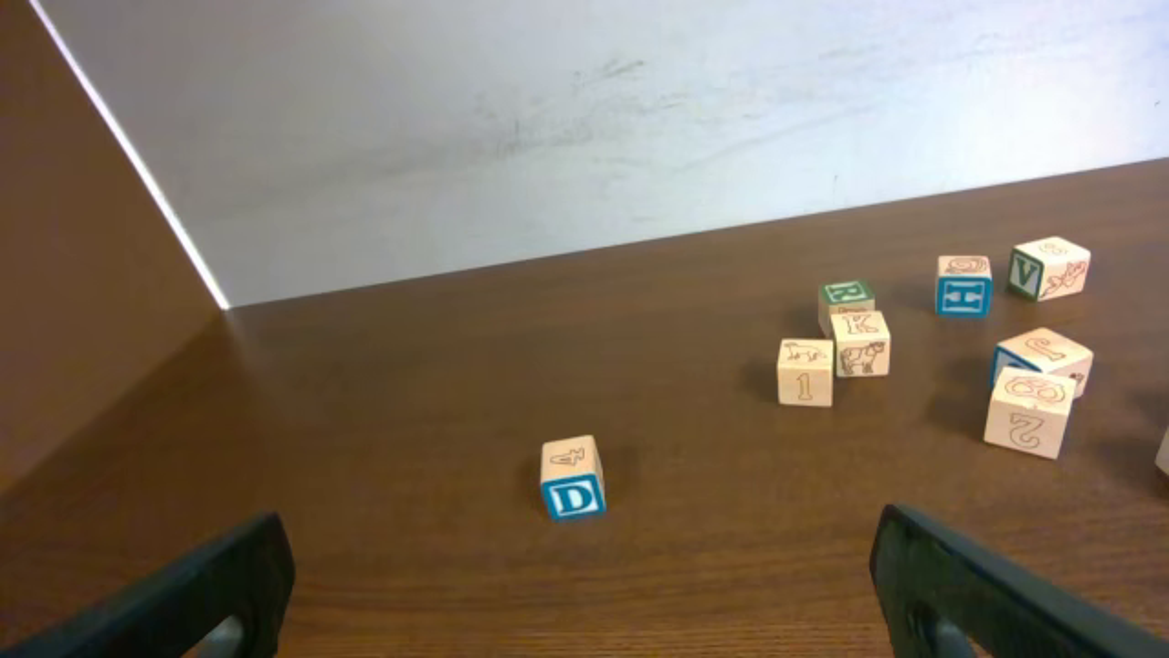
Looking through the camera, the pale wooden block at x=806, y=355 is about 350 millimeters away.
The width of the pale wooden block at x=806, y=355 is 30 millimeters.
